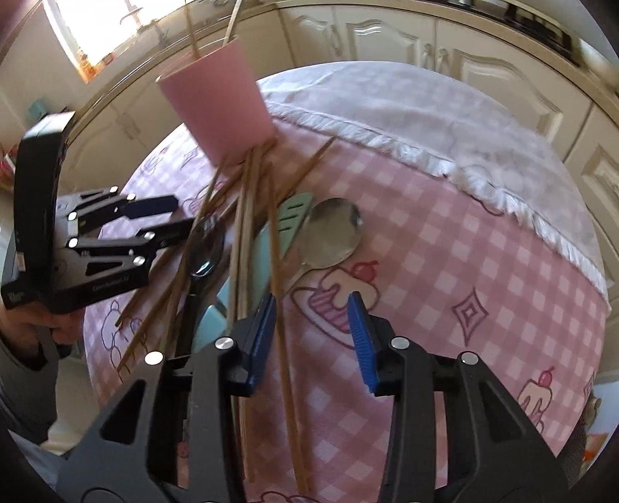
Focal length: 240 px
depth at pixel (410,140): 18.0 centimetres
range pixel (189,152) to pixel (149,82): 87.9 centimetres
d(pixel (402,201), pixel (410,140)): 6.6 centimetres
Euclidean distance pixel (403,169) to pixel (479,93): 19.2 centimetres
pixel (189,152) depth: 24.8 centimetres
